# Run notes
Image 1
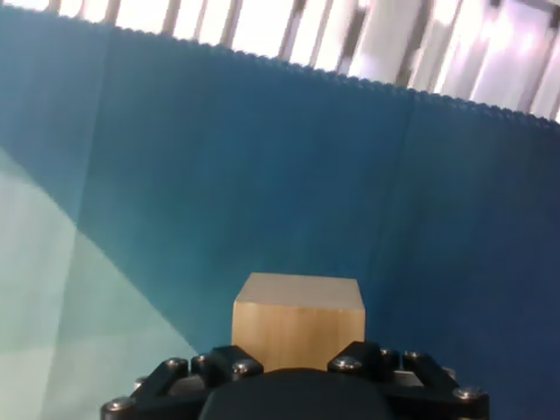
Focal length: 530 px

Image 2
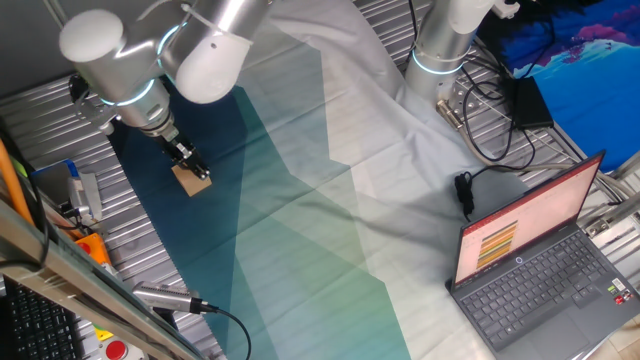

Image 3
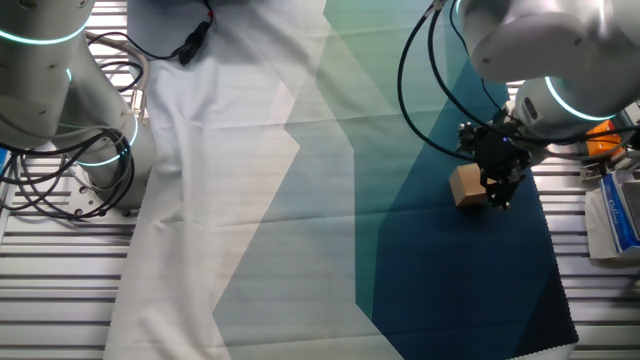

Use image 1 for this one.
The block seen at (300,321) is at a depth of 17.1 cm.
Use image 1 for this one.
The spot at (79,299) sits 39.8 cm from the camera.
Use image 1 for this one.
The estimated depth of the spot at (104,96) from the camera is 37.7 cm.
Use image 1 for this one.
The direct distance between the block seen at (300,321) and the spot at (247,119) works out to 21.9 cm.
